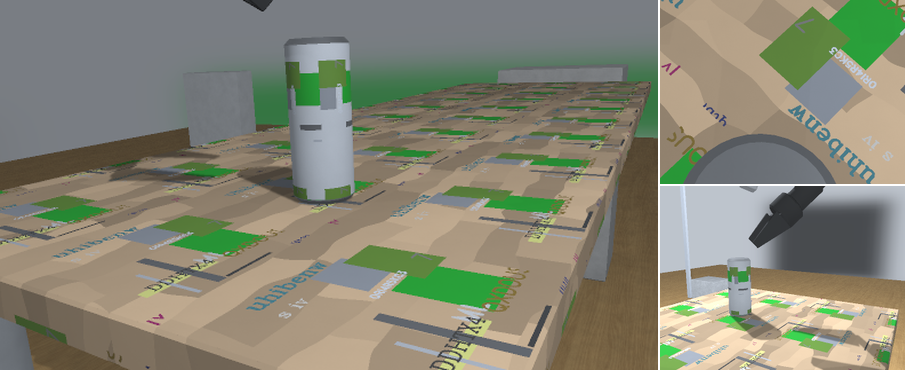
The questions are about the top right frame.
- In the actual world, the spot at (x=698, y=115) is how far from the spot at (x=819, y=103)?
- 3.0 in.
- In the actual world, the spot at (x=837, y=2) is how far from the spot at (x=850, y=72)?
- 2.0 in.
- In the actual world, the spot at (x=805, y=7) is how far from the spot at (x=726, y=54)?
- 2.5 in.
- From where this photo was taken, how far away is the spot at (x=819, y=103)?
- 12.1 in.
- Find the distance between the spot at (x=726, y=54) and the camera.
- 12.4 in.
